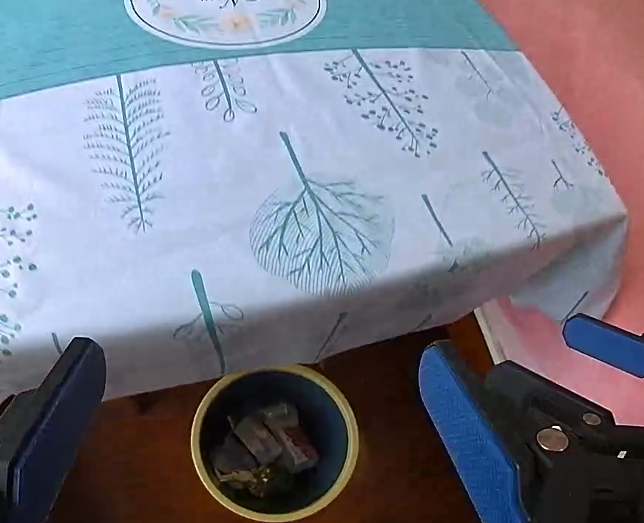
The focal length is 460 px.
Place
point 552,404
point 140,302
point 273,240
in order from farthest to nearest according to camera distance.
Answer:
point 273,240 → point 140,302 → point 552,404

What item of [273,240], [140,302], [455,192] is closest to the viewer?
[140,302]

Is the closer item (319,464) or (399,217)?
(399,217)

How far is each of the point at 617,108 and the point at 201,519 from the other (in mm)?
1130

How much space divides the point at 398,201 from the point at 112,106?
0.738 ft

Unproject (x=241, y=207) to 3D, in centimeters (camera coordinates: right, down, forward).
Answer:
(-5.2, -3.5, 28.8)

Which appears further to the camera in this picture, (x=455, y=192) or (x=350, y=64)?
(x=350, y=64)

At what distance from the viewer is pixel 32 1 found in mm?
345

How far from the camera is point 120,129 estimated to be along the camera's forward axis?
296 millimetres

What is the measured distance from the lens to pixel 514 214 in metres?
0.339

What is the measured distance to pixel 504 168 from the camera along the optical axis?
1.184ft

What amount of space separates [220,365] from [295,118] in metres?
0.188

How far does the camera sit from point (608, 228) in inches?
15.10

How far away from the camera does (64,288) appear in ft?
0.779

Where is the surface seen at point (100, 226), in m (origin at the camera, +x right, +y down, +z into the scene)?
(-0.138, -0.020, 0.260)

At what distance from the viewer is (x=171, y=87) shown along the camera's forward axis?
1.058 ft

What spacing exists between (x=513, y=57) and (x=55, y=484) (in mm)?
545

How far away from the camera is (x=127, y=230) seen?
0.263 meters

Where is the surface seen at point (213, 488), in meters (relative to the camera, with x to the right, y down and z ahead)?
(-0.140, 0.317, 0.562)

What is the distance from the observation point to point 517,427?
0.084 m

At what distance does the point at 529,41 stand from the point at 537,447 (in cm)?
89.4

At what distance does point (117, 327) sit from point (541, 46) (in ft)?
2.928

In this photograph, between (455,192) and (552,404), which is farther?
(455,192)
